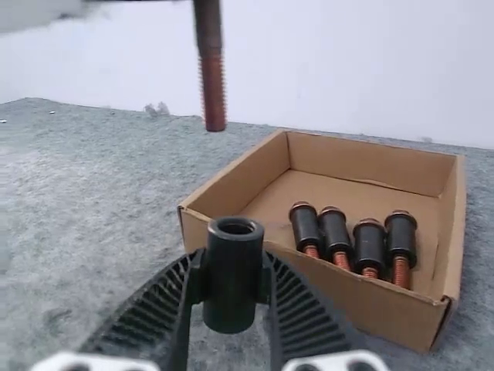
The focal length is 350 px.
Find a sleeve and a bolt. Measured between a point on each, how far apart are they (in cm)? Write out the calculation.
Sleeve: at (234, 247), depth ≈ 10.9 cm
Bolt: at (211, 69), depth ≈ 11.6 cm
Difference across the image ≈ 5.8 cm
Depth difference = 11.6 - 10.9 = 0.7 cm
Total distance = sqrt(difference across the image^2 + depth difference^2) = sqrt(5.8^2 + 0.7^2) = 5.8 cm
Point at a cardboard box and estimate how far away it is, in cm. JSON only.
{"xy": [363, 165], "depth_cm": 30.4}
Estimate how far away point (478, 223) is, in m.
0.258
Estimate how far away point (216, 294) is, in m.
0.116
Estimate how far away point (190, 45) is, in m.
0.451
